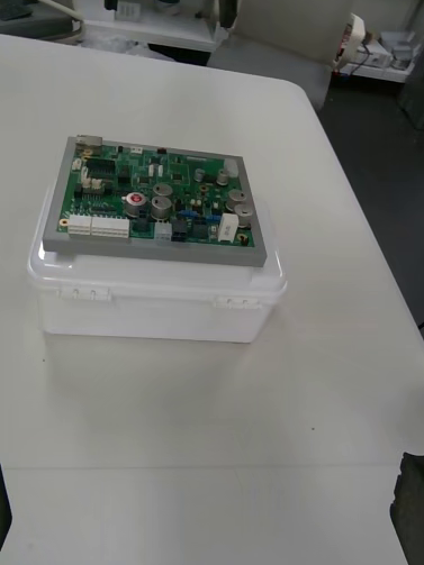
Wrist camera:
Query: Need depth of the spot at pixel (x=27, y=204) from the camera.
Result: Its depth is about 0.589 metres.
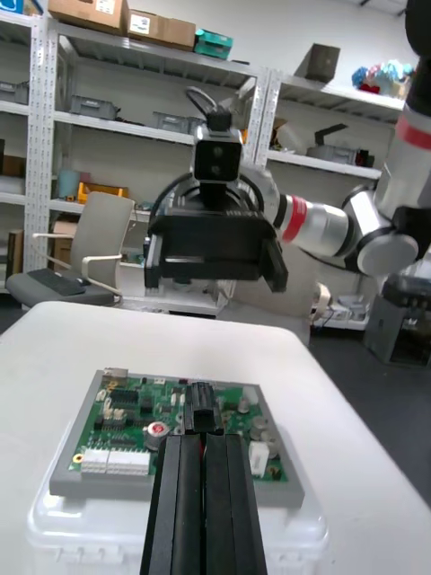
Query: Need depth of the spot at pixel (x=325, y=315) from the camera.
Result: Its depth is about 2.822 metres.
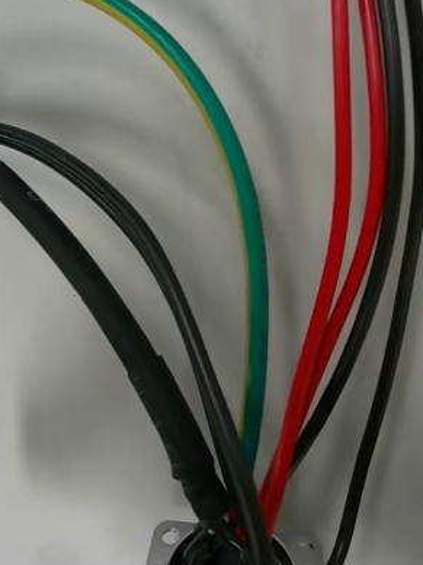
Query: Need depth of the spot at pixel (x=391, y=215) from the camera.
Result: Its depth is about 0.083 metres.
